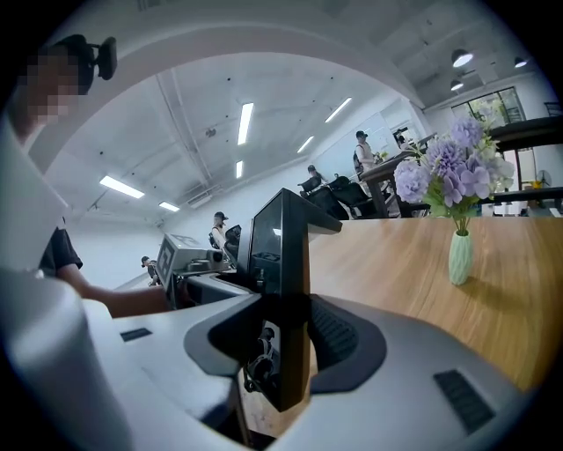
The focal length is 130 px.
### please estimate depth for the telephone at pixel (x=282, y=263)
10 cm.

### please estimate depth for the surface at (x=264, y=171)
527 cm.

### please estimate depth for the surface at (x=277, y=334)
9 cm.

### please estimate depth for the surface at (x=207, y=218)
464 cm.

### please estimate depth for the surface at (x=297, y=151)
533 cm.

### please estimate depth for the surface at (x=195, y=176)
372 cm.

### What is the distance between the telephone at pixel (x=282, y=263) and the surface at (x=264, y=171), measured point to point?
578 cm.

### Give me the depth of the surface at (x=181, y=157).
260 cm.

